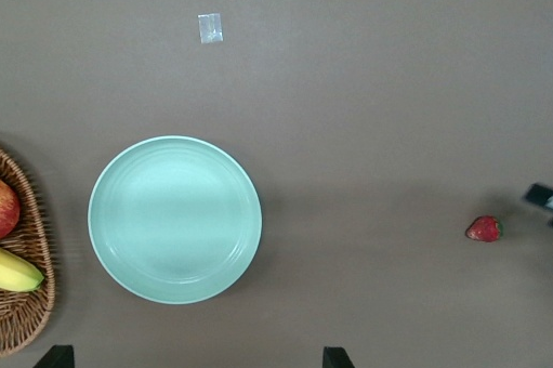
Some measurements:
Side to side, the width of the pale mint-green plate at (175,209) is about 19.7 cm.
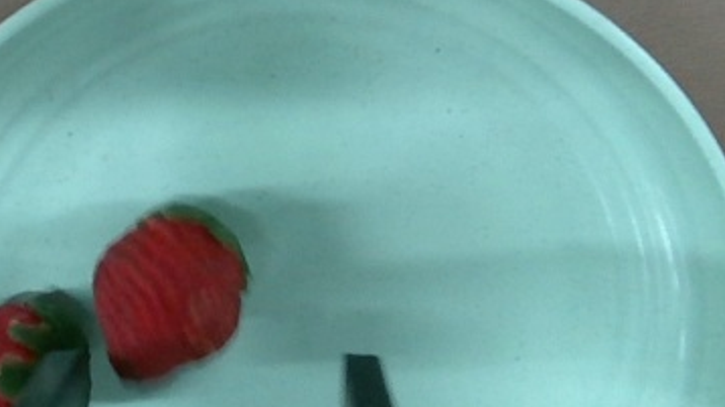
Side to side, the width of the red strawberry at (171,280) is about 3.3 cm.
